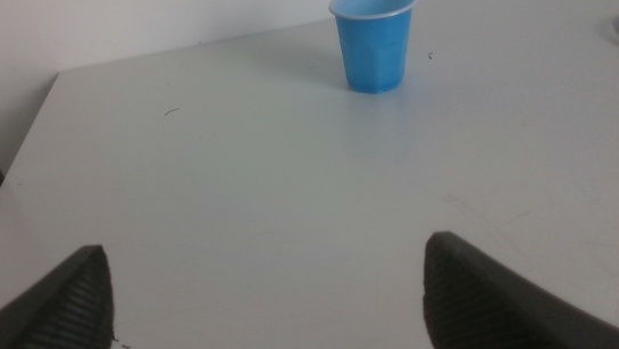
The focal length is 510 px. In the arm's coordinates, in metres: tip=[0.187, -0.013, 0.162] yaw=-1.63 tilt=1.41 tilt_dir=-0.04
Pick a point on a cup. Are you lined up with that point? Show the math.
Cup: pixel (381, 58)
Where the gripper would land if lowered straight down: below the picture
Offset right in the picture ≈ 0.092 m
Offset up in the picture ≈ 0.326 m
Picture right, in the arm's axes = (cos(yaw), sin(yaw)) = (cos(-1.63), sin(-1.63)) = (-0.059, -0.998)
Picture up, in the arm's axes = (-sin(yaw), cos(yaw)) = (0.998, -0.059)
Move = offset right · picture right + offset up · picture up = 0.092 · (-0.059, -0.998) + 0.326 · (0.998, -0.059) = (0.320, -0.111) m
Target = tip + move = (0.187, -0.013) + (0.320, -0.111) = (0.507, -0.124) m
Length of the move = √(0.320² + (-0.111)²) = 0.339 m
Lined up (within 0.02 m)? 0.339 ≥ 0.02, so no
